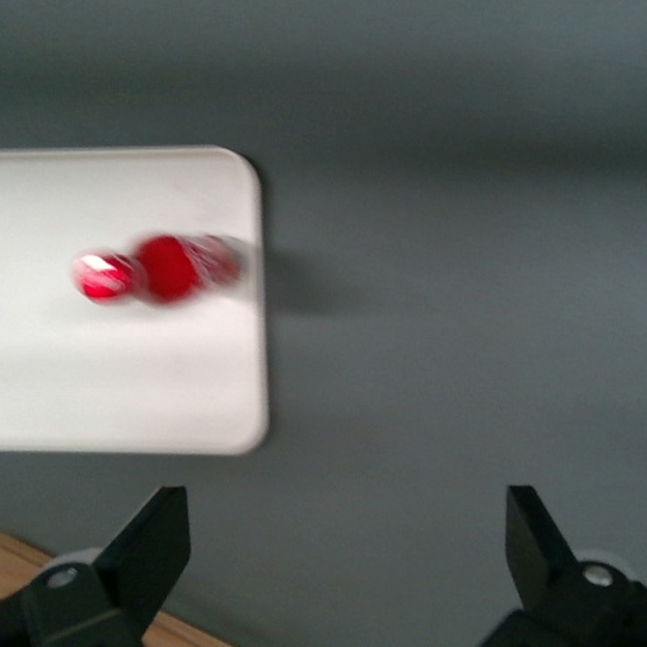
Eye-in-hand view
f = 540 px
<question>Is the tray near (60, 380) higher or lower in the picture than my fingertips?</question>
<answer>Higher</answer>
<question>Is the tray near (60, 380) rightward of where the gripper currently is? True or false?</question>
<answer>False</answer>
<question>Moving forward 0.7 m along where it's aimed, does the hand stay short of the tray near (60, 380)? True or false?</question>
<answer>False</answer>
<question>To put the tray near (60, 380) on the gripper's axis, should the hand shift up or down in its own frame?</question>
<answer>Down</answer>
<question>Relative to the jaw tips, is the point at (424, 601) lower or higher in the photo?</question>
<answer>Lower</answer>
